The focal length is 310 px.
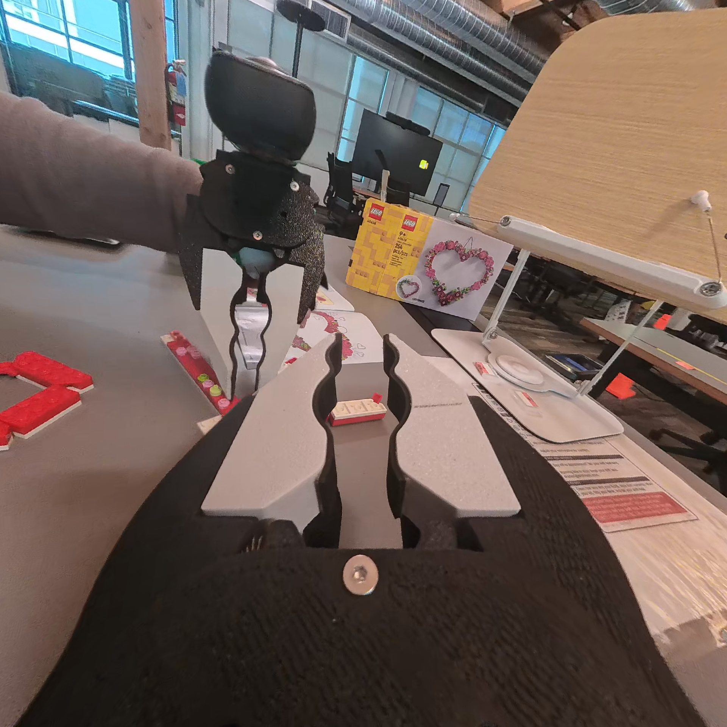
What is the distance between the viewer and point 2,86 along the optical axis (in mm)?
2802

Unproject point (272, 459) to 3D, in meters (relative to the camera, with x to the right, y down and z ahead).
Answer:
(-0.022, 0.024, 0.075)

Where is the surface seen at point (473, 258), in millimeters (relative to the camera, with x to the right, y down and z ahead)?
(180, -171, 499)

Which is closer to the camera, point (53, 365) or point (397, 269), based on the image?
point (53, 365)

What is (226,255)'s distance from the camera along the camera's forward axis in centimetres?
20.0

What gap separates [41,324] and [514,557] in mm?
346

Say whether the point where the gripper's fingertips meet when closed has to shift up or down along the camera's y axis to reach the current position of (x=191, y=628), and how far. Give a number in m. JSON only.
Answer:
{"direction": "down", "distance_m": 0.052}

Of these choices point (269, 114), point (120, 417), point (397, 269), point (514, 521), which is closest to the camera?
point (514, 521)

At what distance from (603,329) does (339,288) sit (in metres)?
1.408

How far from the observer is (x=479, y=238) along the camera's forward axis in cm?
48.3

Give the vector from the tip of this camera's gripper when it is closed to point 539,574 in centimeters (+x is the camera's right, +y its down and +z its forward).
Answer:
(3.1, 5.1, -10.0)

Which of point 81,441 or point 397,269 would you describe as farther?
point 397,269

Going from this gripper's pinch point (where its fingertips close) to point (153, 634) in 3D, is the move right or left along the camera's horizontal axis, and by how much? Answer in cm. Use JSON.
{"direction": "left", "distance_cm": 3.0}

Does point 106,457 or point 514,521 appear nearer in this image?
point 514,521

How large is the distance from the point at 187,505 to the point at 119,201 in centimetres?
27.1

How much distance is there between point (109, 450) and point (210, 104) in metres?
0.182

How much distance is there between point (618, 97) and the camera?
0.313m

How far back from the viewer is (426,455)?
7.5 centimetres

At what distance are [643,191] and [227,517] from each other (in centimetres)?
42.7

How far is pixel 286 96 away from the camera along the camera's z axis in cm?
12.5

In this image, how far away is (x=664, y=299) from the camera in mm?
280

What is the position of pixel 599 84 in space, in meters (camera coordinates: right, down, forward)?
(0.251, -0.297, 0.325)

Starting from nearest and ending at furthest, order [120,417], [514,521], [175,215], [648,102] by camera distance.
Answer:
[514,521], [120,417], [175,215], [648,102]

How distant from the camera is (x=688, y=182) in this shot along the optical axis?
27.6 cm

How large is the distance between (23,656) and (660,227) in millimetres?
490

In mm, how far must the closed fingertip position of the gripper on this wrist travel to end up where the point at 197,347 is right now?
191

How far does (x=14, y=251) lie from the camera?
32.3 centimetres
